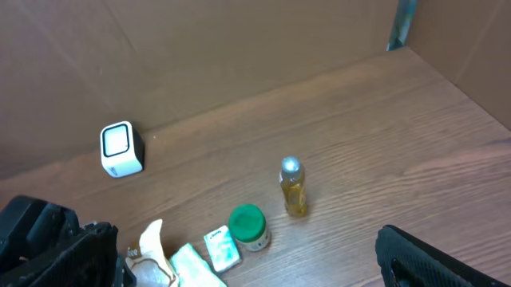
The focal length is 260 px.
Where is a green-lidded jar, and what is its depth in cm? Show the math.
Pixel: (247, 220)
Opposite edges: (241, 205), (256, 250)
Size in the image = sqrt((256 - 241)^2 + (250 - 205)^2) = 47 px
Actual size: about 9.0 cm
Depth = focal length * actual size / size in the image = 260 * 9.0 / 47 = 49.8 cm
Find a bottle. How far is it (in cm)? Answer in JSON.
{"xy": [291, 171], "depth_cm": 41.8}
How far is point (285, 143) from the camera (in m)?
0.65
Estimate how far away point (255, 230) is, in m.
0.45
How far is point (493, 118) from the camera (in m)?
0.57
